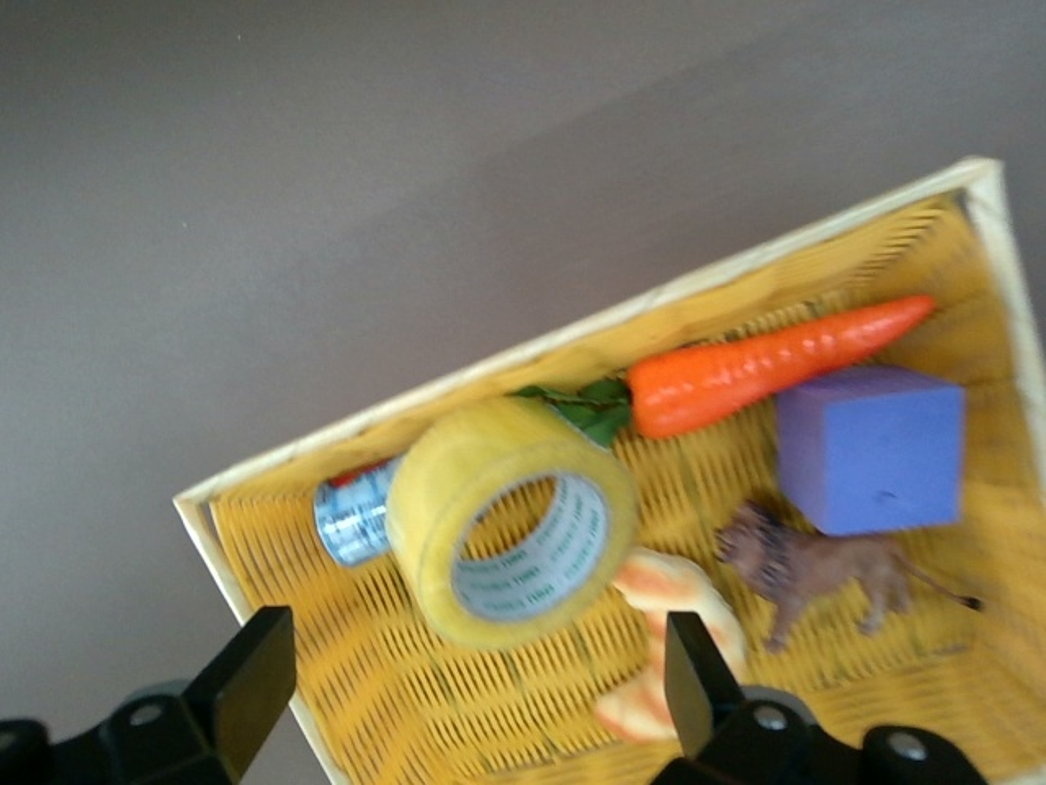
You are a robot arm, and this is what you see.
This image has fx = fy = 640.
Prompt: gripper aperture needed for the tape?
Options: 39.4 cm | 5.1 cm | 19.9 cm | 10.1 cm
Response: 10.1 cm

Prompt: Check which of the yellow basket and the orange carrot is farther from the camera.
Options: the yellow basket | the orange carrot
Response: the yellow basket

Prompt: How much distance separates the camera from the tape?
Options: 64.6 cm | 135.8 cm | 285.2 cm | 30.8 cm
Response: 30.8 cm

